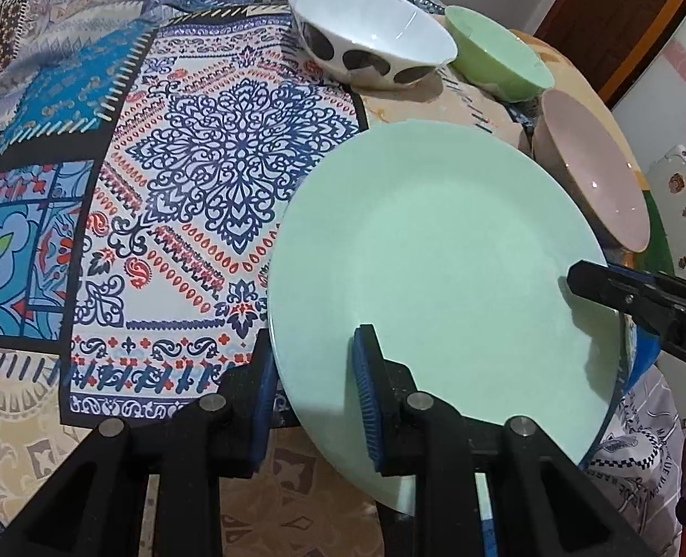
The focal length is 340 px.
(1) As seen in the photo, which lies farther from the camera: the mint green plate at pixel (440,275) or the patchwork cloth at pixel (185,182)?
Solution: That would be the patchwork cloth.
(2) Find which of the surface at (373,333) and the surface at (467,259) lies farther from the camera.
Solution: The surface at (467,259), it's more distant.
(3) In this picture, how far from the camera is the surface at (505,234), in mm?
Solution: 166 mm, roughly.
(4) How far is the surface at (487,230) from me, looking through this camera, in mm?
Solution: Depth: 163 mm.
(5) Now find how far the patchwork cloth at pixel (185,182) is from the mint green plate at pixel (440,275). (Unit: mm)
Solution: Straight line: 144 mm.
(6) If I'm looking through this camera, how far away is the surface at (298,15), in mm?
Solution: About 180 mm from the camera.
